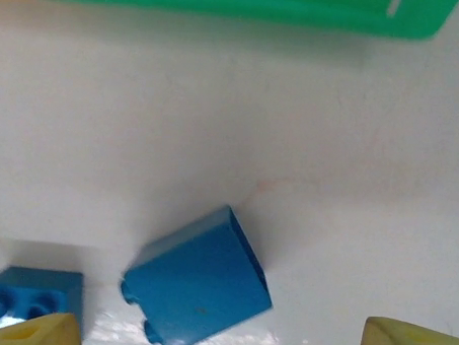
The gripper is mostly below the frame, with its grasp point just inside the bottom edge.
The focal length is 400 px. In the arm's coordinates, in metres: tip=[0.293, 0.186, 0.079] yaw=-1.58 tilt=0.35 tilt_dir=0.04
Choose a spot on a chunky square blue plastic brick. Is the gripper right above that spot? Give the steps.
Chunky square blue plastic brick: pixel (19, 294)
Spot straight below the gripper: (224, 287)
Offset right in the picture ≈ -0.073 m
Offset up in the picture ≈ -0.008 m
Picture right, in the arm's axes = (cos(yaw), sin(yaw)) = (cos(-1.58), sin(-1.58)) = (-0.009, -1.000)
Picture up, in the arm's axes = (-sin(yaw), cos(yaw)) = (1.000, -0.009)
Move = offset right * picture right + offset up * picture up = -0.073 * (-0.009, -1.000) + (-0.008) * (1.000, -0.009) = (-0.007, 0.073) m
Goal = tip + move = (0.293, 0.186) + (-0.007, 0.073) = (0.286, 0.259) m
Length of the move = sqrt((-0.007)^2 + 0.073^2) = 0.073 m
Lined up (within 0.02 m)? 0.073 >= 0.02, so no
